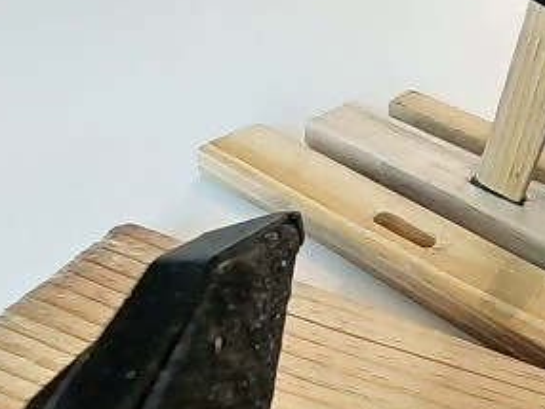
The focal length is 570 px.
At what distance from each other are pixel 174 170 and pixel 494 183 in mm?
167

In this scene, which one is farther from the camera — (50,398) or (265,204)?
(265,204)

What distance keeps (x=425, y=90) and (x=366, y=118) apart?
9.3cm

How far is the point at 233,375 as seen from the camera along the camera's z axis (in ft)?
0.25

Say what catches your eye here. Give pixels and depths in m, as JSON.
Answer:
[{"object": "short crossbar", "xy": [528, 103], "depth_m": 0.236}]

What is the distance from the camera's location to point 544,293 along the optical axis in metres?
0.22

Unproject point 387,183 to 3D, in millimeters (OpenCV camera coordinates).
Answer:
(57, -10, 285)

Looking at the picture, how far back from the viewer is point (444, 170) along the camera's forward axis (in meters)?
0.28

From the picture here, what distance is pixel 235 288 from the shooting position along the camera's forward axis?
78 millimetres

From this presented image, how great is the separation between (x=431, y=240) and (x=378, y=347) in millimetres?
64

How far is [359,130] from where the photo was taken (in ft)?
1.00

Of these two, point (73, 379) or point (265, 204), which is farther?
point (265, 204)

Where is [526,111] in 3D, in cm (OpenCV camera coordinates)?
(11.1, -4.2, 23.8)

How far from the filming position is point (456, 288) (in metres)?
0.22

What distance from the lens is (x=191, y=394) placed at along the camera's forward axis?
0.07 meters

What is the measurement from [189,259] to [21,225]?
237 mm

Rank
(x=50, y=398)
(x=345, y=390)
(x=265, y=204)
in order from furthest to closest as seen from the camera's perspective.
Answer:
(x=265, y=204)
(x=345, y=390)
(x=50, y=398)

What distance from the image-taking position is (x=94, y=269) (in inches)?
9.17
